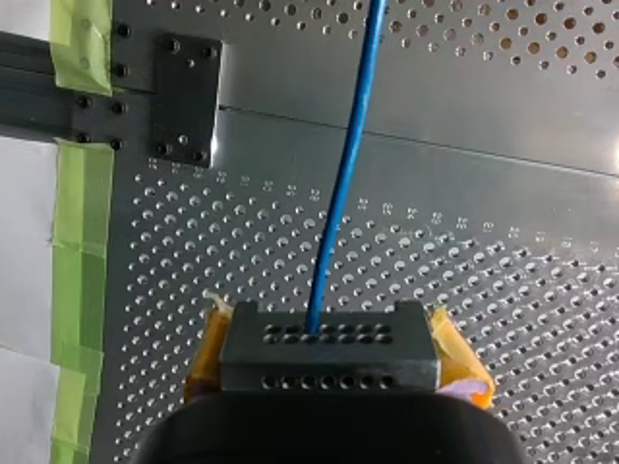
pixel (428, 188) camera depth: 46 cm
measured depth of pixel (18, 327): 55 cm
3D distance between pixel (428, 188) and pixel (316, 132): 10 cm
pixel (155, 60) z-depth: 47 cm
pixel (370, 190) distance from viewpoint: 47 cm
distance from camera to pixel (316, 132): 46 cm
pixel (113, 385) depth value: 55 cm
